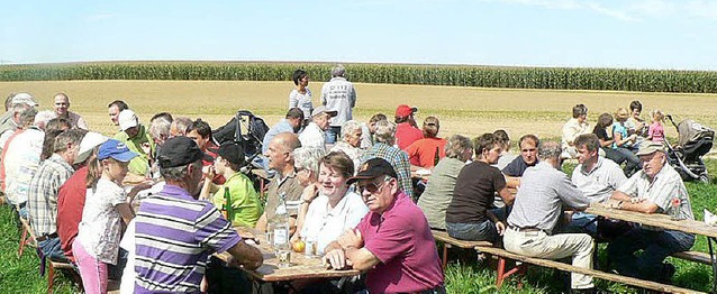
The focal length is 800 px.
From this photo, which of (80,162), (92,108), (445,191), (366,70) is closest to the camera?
(80,162)

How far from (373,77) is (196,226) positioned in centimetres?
6598

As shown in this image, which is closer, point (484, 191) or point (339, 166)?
point (339, 166)

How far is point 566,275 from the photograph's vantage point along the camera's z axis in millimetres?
7614

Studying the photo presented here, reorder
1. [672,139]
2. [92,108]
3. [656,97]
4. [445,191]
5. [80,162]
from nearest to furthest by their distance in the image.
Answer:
[80,162], [445,191], [672,139], [92,108], [656,97]

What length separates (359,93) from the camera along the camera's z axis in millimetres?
54029

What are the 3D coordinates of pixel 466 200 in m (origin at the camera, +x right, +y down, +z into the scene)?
(0.99, 0.49, 7.37)

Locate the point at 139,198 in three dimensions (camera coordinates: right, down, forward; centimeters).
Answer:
(-195, 46, 716)

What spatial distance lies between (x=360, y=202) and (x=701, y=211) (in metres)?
7.65

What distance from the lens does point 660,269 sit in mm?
7294

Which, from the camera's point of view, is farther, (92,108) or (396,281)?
(92,108)

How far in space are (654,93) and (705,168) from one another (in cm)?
4757

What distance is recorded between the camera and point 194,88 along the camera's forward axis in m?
57.3

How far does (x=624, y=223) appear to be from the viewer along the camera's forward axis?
26.0ft

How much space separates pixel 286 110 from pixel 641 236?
108 feet

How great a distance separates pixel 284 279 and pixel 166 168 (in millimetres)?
1086

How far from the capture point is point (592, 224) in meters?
8.20

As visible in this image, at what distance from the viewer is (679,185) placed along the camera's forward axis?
7.07 meters

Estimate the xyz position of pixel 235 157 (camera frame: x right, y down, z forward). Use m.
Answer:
(-1.02, 0.09, 6.63)

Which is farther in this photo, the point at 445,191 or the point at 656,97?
the point at 656,97

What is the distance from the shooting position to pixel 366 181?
188 inches

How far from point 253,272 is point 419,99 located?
147 ft

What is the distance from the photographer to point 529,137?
29.1 ft
